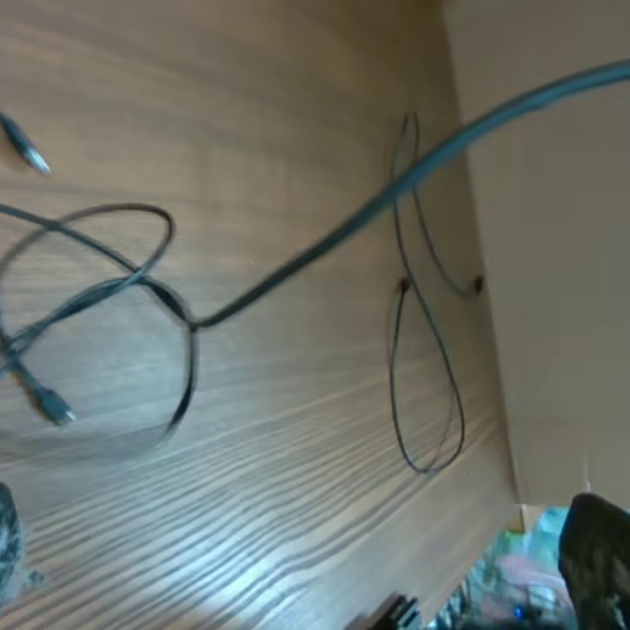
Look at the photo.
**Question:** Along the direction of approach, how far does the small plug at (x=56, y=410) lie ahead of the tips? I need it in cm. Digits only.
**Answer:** 19

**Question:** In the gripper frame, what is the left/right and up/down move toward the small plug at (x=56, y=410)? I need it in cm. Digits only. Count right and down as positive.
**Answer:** (-13, 11)

